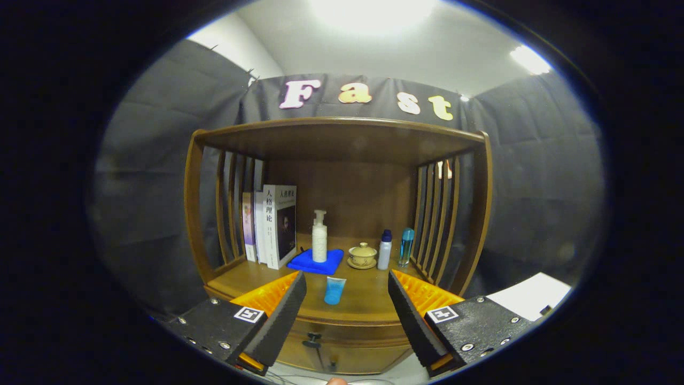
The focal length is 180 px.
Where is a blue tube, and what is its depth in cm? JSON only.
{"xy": [335, 291], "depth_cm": 33.3}
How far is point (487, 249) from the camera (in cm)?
76.0
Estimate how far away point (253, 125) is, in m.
0.226
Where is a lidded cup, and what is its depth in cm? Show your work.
Pixel: (363, 254)
Edges: (349, 255), (376, 257)
Apparent size = sqrt((376 - 349)**2 + (257 - 255)**2) = 27 px
Real size ~ 7.5 cm
Depth = focal length * real size / apparent size = 180 * 7.5 / 27 = 50.0 cm
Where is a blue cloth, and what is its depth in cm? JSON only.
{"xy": [315, 261], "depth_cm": 47.0}
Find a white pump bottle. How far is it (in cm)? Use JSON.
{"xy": [320, 235], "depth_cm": 47.7}
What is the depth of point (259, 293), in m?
0.095
